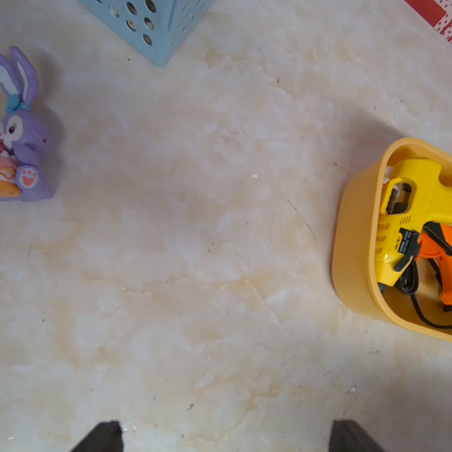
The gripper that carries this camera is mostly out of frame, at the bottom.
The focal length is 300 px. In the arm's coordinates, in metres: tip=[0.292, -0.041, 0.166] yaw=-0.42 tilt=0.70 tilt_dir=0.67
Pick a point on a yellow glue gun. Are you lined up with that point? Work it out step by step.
Yellow glue gun: pixel (441, 201)
Where the gripper would land if lowered vertically: (152, 362)
Error right in the picture ≈ 0.225 m
Error up in the picture ≈ 0.121 m
Picture right, in the arm's axes = (cos(yaw), sin(yaw)) = (cos(-0.42), sin(-0.42)) = (0.913, -0.408)
Picture up, in the arm's axes = (-sin(yaw), cos(yaw)) = (0.408, 0.913)
Move = error right × picture right + error up × picture up = 0.225 × (0.913, -0.408) + 0.121 × (0.408, 0.913) = (0.255, 0.019) m
Goal = tip + move = (0.292, -0.041) + (0.255, 0.019) = (0.547, -0.022) m
Length of the move = √(0.255² + 0.019²) = 0.256 m
Lined up (within 0.02 m)? 0.256 ≥ 0.02, so no
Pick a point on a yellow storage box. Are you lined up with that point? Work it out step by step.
Yellow storage box: pixel (354, 242)
Where the gripper would land if lowered vertically: (152, 362)
Error right in the picture ≈ 0.166 m
Error up in the picture ≈ 0.093 m
Picture right, in the arm's axes = (cos(yaw), sin(yaw)) = (cos(-0.42), sin(-0.42)) = (0.913, -0.408)
Picture up, in the arm's axes = (-sin(yaw), cos(yaw)) = (0.408, 0.913)
Move = error right × picture right + error up × picture up = 0.166 × (0.913, -0.408) + 0.093 × (0.408, 0.913) = (0.190, 0.017) m
Goal = tip + move = (0.292, -0.041) + (0.190, 0.017) = (0.482, -0.024) m
Length of the move = √(0.190² + 0.017²) = 0.191 m
Lined up (within 0.02 m)? 0.191 ≥ 0.02, so no
